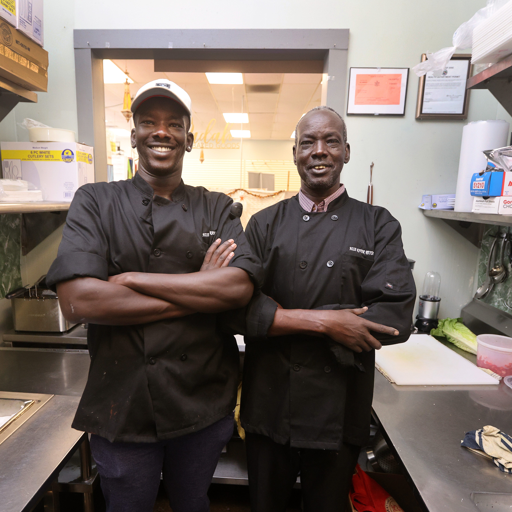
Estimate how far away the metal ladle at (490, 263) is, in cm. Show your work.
Endpoints: (499, 236), (478, 298)
Actual size ≈ 34.3 cm
Apparent size = √((499 - 478)² + (298 - 236)²) = 65 px
Focal length ≈ 370 px
Depth = focal length · actual size / apparent size = 370 · 34.3 / 65 = 195.2 cm
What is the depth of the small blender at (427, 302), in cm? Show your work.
Endpoints: (434, 271), (425, 333)
Actual size ≈ 34.2 cm
Apparent size = √((434 - 425)² + (333 - 271)²) = 63 px
Depth = focal length · actual size / apparent size = 370 · 34.2 / 63 = 200.9 cm
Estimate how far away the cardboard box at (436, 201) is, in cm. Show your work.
Endpoints: (418, 205), (454, 205)
Actual size ≈ 18.2 cm
Apparent size = 454 - 418 = 36 px
Depth = focal length · actual size / apparent size = 370 · 18.2 / 36 = 187.1 cm
